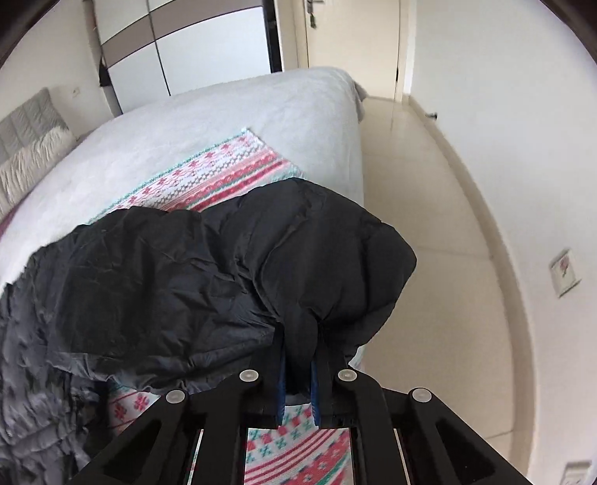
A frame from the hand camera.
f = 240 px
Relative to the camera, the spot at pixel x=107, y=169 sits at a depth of 450 millimeters.
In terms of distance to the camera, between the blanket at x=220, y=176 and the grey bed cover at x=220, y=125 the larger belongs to the grey bed cover.
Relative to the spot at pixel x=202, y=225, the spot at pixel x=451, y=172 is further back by 911 millimeters.
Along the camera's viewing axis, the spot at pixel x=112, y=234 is 209 millimeters out.
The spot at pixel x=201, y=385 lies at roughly 133 millimeters from the camera.
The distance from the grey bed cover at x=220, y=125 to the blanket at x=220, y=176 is 225 millimeters.
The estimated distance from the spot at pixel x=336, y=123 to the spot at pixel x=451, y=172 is 1084 millimeters.
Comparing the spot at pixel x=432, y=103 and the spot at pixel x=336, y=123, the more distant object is the spot at pixel x=432, y=103.
